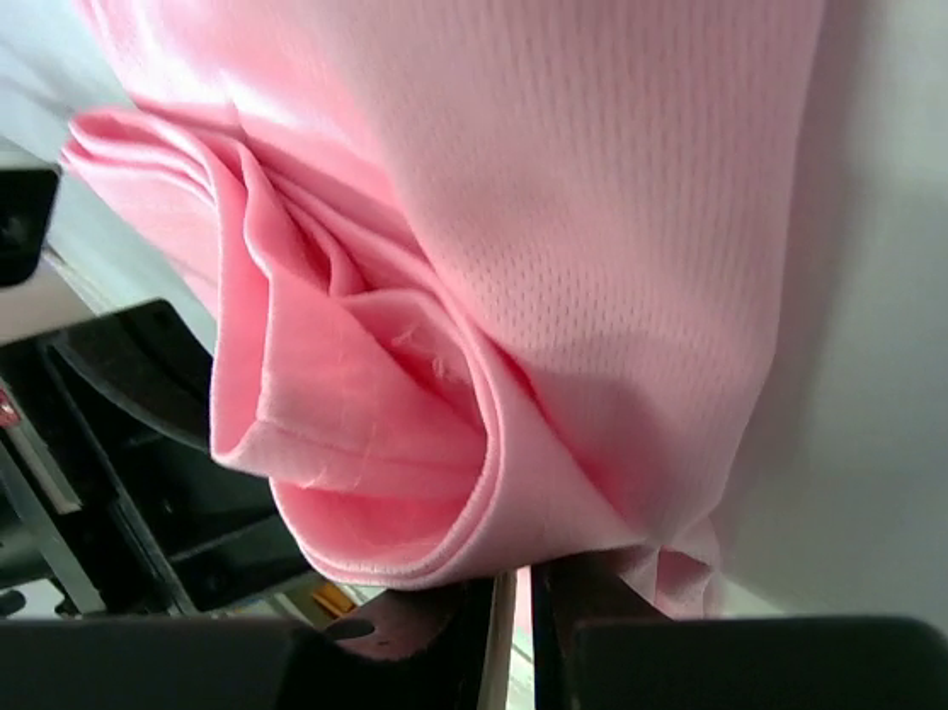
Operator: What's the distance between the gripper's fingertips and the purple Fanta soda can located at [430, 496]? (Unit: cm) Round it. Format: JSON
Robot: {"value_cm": null}
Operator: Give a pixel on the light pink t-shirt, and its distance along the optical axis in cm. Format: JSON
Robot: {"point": [562, 223], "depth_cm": 8}
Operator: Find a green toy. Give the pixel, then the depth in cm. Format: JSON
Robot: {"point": null, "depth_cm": null}
